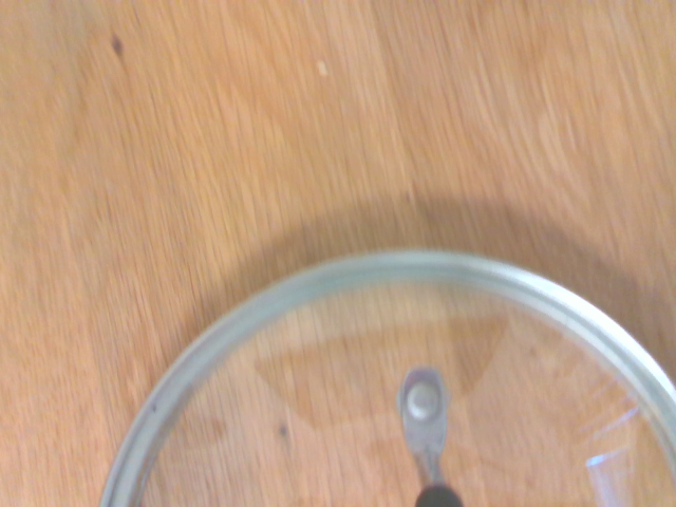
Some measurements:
The scene depth at the surface at 268,190 is 0.192m.
As far as I can tell, the surface at 379,147 is 0.194m from the camera.
The camera is separated from the lid at pixel 317,276 by 0.186m.
Relative to the camera, the surface at 35,473 sits at a depth of 0.184m.
